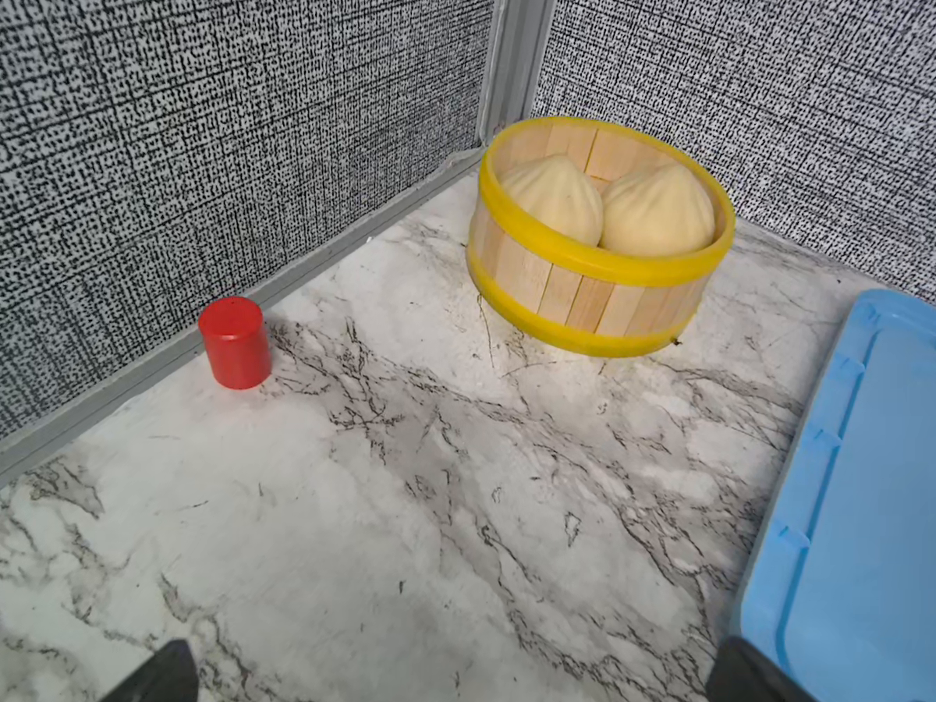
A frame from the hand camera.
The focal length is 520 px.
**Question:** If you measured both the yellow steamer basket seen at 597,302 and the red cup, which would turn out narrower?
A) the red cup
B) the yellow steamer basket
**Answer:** A

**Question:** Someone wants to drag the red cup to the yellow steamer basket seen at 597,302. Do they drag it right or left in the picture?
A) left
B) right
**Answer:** B

